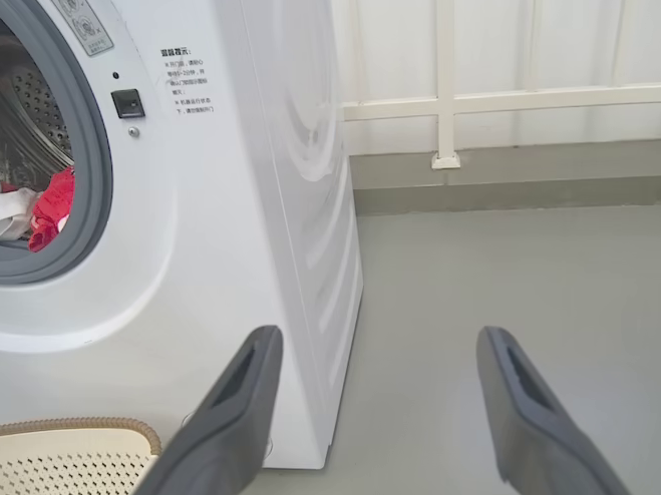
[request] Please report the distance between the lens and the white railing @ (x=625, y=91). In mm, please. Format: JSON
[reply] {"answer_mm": 987}
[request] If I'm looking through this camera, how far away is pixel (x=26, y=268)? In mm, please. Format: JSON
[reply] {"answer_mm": 483}
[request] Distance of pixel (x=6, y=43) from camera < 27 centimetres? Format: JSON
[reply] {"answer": false}
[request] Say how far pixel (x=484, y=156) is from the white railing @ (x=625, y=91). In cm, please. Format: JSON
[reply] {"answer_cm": 31.7}
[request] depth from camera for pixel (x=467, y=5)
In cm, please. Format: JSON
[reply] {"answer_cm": 97.7}
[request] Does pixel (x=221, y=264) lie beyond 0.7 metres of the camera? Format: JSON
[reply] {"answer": false}
